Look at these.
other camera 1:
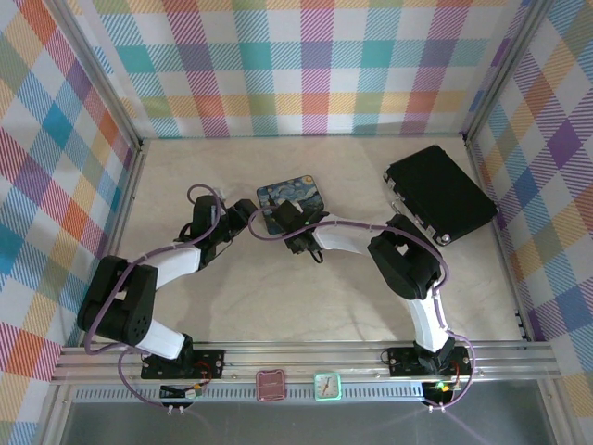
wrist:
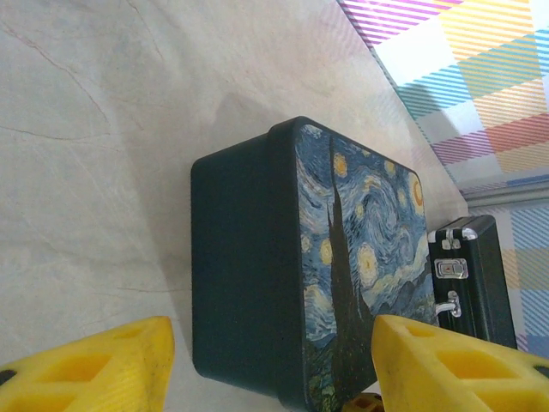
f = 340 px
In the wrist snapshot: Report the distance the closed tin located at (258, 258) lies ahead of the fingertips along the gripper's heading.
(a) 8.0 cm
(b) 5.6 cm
b

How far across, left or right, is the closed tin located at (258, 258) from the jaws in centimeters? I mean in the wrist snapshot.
0.5 cm left

